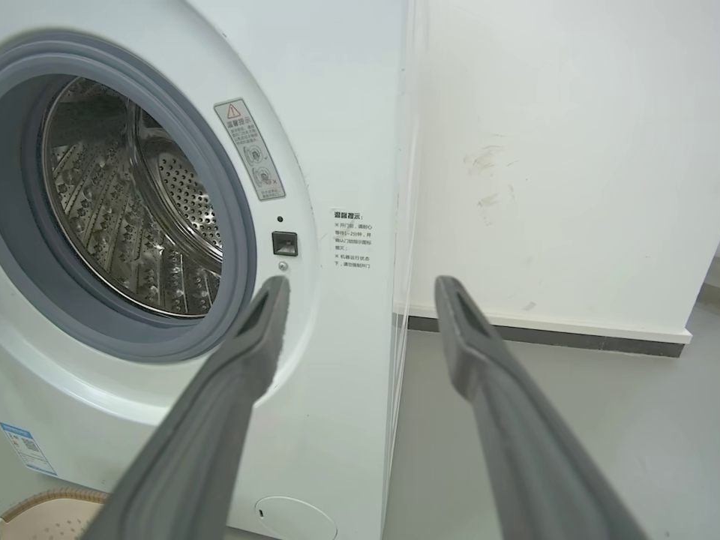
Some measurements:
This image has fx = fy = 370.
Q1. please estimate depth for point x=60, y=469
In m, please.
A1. 0.572m.

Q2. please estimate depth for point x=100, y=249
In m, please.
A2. 0.542m.

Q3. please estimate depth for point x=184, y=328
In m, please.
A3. 0.440m.

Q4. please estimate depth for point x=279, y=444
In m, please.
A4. 0.423m.

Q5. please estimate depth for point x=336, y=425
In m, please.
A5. 0.390m.

